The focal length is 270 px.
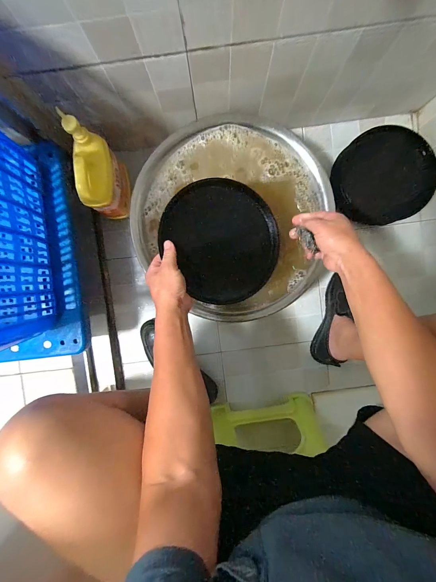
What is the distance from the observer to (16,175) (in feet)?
1.574

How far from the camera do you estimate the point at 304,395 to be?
758 millimetres

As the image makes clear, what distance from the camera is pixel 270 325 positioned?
0.770 metres

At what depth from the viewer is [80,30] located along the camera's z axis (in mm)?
415

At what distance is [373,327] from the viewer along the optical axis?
364 mm

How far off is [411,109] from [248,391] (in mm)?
873

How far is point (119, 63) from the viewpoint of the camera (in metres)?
0.465

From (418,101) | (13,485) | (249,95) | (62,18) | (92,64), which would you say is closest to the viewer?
(13,485)

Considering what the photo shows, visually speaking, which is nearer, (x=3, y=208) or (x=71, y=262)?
(x=3, y=208)

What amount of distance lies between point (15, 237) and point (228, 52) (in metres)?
0.490

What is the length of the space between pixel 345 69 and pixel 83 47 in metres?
0.495

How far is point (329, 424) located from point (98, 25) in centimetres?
93.2

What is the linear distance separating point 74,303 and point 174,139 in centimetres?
43.0

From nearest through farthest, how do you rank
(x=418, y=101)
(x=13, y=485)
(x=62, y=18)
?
(x=13, y=485) → (x=62, y=18) → (x=418, y=101)

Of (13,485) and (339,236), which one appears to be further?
(339,236)

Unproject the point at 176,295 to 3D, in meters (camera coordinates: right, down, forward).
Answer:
(-0.068, 0.008, 0.436)

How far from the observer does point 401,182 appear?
0.669 m

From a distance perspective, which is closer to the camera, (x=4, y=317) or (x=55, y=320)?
(x=4, y=317)

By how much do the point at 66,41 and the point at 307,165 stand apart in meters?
0.494

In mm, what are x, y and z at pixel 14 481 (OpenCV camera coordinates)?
(-221, 207, 290)

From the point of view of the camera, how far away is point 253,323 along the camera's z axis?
76.6 centimetres

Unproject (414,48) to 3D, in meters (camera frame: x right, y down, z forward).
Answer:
(0.378, -0.467, 0.513)

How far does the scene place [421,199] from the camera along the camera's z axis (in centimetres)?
66.4
